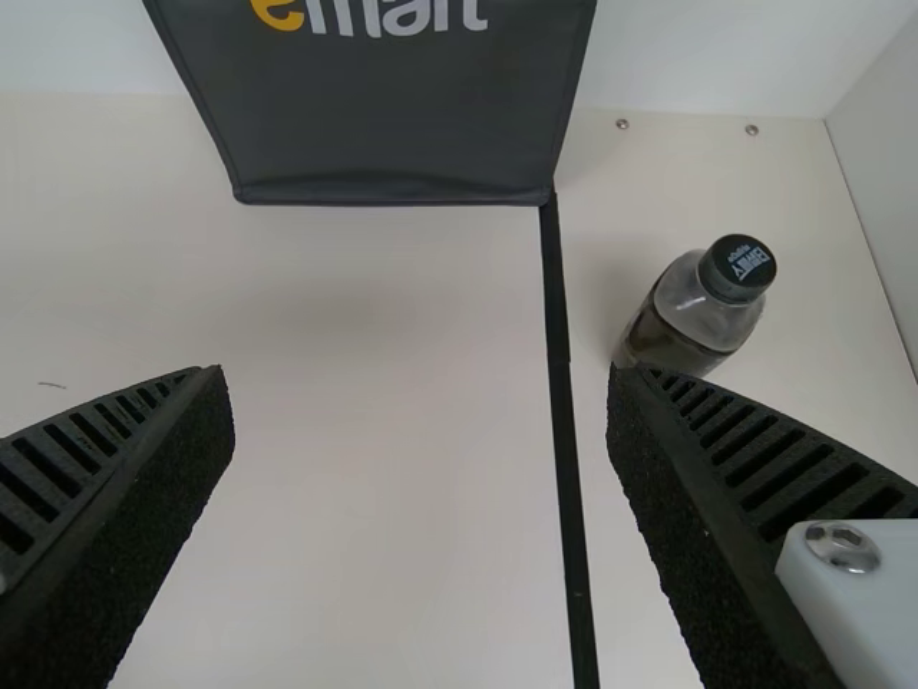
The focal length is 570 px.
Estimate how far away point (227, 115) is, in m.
0.437
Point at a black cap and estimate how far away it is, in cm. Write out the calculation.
Pixel: (737, 269)
Endpoints: (712, 294), (762, 244)
Span in the image = √((762 − 712)² + (294 − 244)²) = 71 px
Physical span ≈ 4.1 cm
Distance = focal length × physical span ÷ span in the image = 570 × 4.1 ÷ 71 = 32.9 cm
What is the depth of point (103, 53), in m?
0.535
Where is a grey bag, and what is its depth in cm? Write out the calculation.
Pixel: (333, 101)
Endpoints: (195, 102), (571, 102)
Span in the image = 571 − 195 = 376 px
Physical span ≈ 28.8 cm
Distance = focal length × physical span ÷ span in the image = 570 × 28.8 ÷ 376 = 43.7 cm
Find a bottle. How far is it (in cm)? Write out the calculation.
Pixel: (699, 312)
Endpoints: (655, 282), (744, 340)
Span in the image = √((744 − 655)² + (340 − 282)²) = 106 px
Physical span ≈ 6.5 cm
Distance = focal length × physical span ÷ span in the image = 570 × 6.5 ÷ 106 = 35.0 cm
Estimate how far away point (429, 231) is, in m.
0.522
